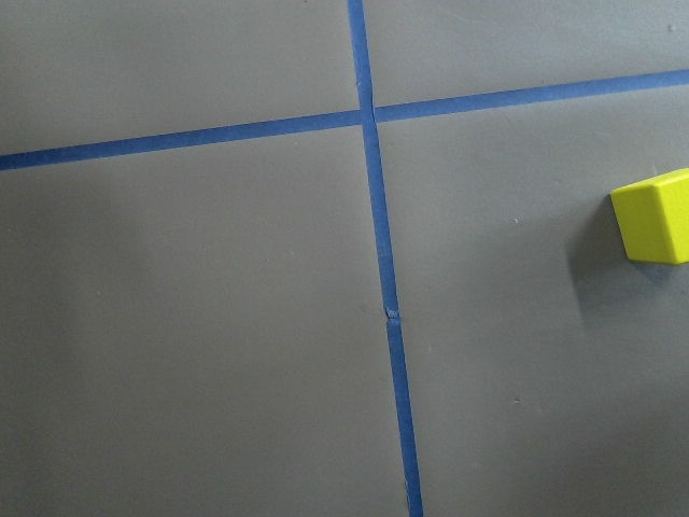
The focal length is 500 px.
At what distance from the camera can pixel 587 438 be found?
34.2cm

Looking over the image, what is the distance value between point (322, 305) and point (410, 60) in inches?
6.72

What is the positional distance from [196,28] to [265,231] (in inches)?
5.45

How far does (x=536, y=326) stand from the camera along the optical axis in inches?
13.29

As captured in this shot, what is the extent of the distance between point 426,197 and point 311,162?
0.080 m

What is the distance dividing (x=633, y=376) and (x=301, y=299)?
0.231 metres

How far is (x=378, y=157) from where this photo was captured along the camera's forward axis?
33.1 centimetres

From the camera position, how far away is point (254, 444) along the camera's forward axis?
339 mm

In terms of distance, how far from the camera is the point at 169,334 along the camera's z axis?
0.335 meters

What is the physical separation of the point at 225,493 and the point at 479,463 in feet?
0.572

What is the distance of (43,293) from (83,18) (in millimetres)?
182

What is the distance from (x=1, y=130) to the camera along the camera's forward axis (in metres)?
0.328

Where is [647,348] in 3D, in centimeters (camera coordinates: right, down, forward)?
(20.5, 5.9, 33.9)

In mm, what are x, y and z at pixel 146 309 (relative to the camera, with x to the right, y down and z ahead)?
(-132, 32, 334)

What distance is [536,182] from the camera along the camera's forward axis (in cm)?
33.3

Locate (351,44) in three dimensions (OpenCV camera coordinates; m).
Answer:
(0.004, -0.141, 0.326)

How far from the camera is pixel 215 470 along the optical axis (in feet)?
1.115

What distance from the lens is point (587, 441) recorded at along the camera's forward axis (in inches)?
13.45
